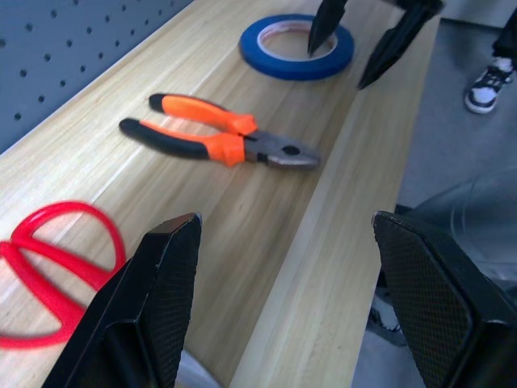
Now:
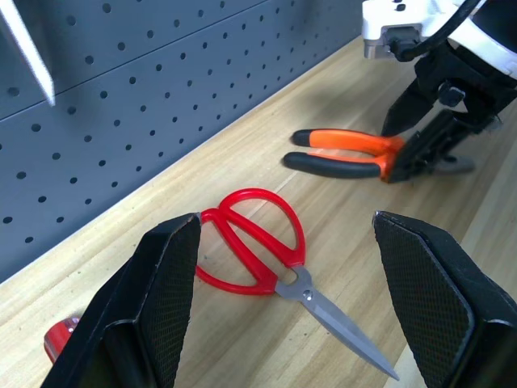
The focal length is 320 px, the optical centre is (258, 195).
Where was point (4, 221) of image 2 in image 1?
out of view
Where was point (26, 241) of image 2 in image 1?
out of view
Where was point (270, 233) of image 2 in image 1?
[83, 256]
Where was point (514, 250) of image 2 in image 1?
[353, 215]
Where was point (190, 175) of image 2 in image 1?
out of view
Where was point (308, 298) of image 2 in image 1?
hidden
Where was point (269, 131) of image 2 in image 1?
[90, 123]
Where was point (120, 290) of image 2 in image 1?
on the gripper
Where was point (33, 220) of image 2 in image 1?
out of view
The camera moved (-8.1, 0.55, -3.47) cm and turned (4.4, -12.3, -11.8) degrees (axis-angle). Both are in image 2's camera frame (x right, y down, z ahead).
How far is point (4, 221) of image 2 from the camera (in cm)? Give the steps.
Same point in image 1: out of view, so can't triangulate
Estimated depth ≈ 22.6 cm
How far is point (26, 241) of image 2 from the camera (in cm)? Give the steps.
Same point in image 1: out of view, so can't triangulate
Estimated depth ≈ 24.5 cm
